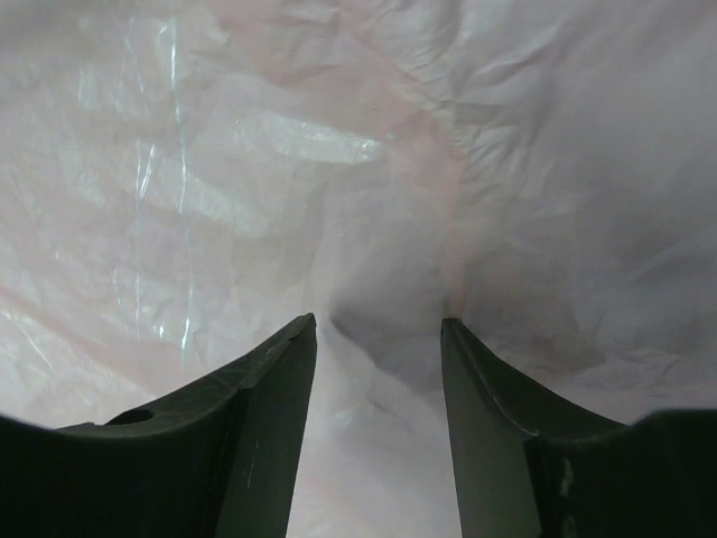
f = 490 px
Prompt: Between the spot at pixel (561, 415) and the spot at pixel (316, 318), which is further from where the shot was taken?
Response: The spot at pixel (316, 318) is farther.

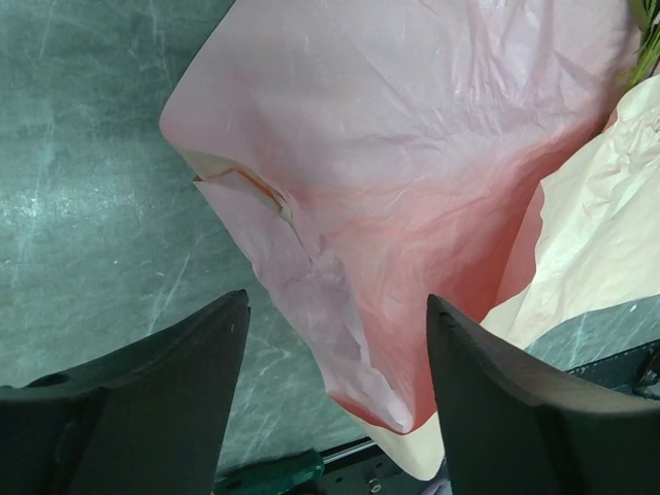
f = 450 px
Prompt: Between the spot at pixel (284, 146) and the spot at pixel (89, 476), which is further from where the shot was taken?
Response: The spot at pixel (284, 146) is farther.

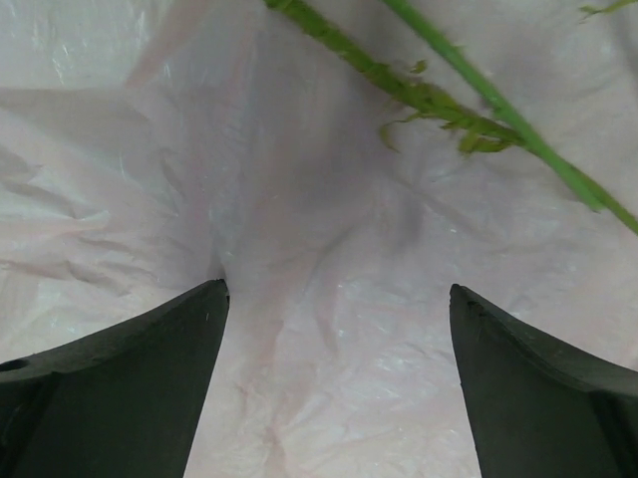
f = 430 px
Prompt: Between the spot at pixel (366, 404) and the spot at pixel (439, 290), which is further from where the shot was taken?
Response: The spot at pixel (366, 404) is farther.

